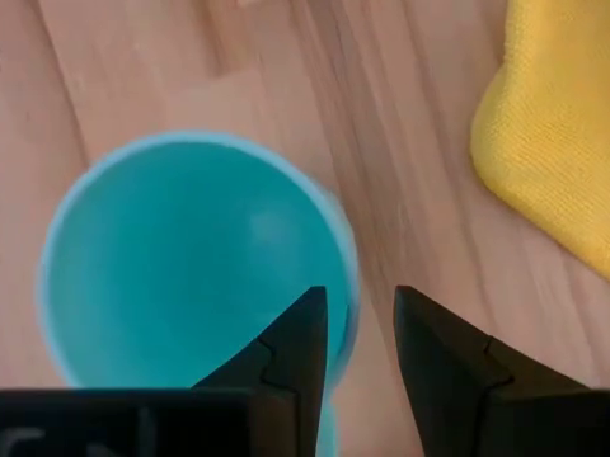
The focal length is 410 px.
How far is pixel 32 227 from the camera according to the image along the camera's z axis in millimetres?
225

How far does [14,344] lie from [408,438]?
214mm

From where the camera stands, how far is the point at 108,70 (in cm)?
21.7

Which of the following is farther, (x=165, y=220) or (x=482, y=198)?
(x=482, y=198)

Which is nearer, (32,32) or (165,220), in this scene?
(165,220)

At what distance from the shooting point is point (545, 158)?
169 mm

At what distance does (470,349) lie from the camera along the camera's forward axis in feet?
0.228

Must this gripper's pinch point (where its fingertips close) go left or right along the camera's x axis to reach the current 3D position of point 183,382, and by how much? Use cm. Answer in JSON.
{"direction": "left", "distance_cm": 5.8}

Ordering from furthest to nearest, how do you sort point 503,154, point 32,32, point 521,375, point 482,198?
point 32,32 → point 482,198 → point 503,154 → point 521,375

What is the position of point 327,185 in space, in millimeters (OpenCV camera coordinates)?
(11, -21, 205)

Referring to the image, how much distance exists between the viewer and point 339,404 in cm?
20.9

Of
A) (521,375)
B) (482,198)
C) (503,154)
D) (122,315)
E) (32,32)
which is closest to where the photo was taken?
(521,375)

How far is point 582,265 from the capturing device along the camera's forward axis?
0.604ft

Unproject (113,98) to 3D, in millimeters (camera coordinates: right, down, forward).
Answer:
(-97, -67, 217)

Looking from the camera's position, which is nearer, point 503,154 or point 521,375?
point 521,375

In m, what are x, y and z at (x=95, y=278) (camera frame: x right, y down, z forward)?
(-0.064, 0.015, 0.130)

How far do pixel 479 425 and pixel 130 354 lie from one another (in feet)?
0.358

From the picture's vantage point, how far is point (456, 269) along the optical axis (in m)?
0.199

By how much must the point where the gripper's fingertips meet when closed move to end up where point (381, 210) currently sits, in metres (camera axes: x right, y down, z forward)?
(0.021, -0.028, 0.094)

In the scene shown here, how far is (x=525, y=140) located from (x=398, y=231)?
6.9cm

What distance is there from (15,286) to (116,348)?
137 mm

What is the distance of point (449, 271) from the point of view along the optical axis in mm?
200

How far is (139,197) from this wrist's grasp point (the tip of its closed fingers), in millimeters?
81

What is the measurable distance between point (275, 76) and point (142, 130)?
0.073m

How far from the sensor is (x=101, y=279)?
0.431 feet

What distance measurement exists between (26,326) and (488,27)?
11.08 inches

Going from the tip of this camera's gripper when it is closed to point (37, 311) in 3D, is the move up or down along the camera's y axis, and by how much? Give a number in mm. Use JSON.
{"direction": "down", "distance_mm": 25}
